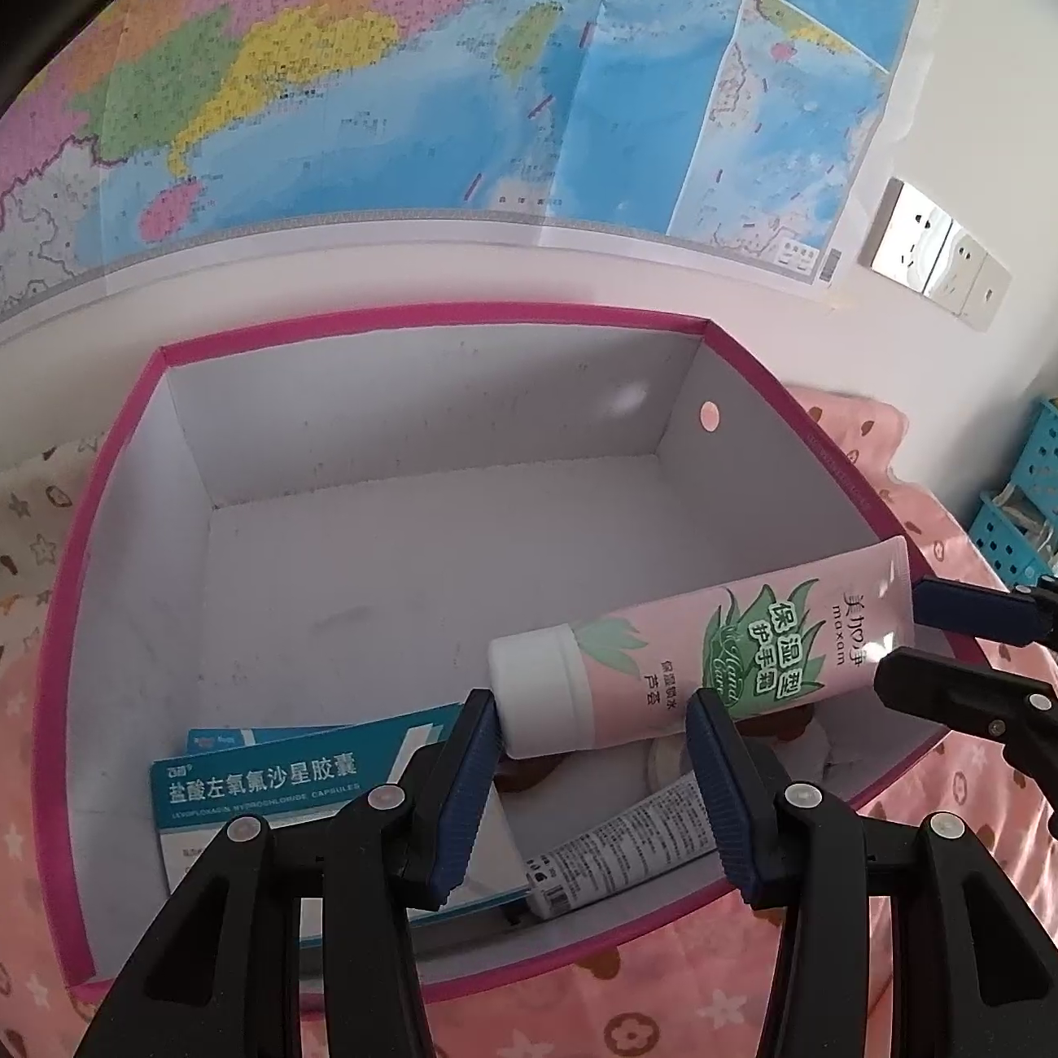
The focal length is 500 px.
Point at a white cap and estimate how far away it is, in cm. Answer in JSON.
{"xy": [537, 670], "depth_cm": 11.5}
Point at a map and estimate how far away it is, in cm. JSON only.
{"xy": [623, 155], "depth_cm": 19.6}
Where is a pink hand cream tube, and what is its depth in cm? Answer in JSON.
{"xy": [804, 633], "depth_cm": 13.4}
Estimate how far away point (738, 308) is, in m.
0.303
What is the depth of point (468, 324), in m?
0.211
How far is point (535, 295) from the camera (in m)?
0.252
